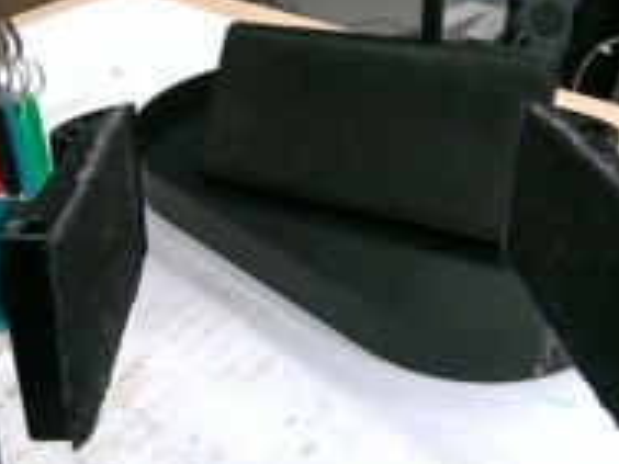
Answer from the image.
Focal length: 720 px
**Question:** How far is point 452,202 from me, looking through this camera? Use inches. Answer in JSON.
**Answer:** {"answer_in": 13.9}

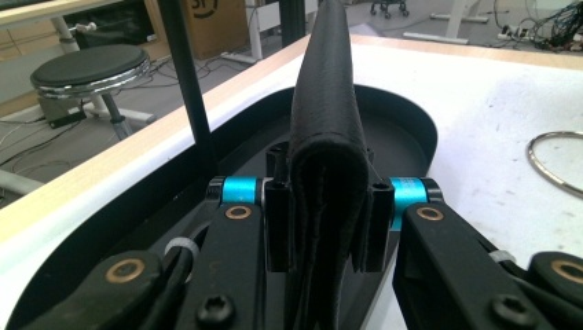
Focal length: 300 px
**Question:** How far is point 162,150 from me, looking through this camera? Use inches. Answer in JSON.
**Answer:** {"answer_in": 11.6}

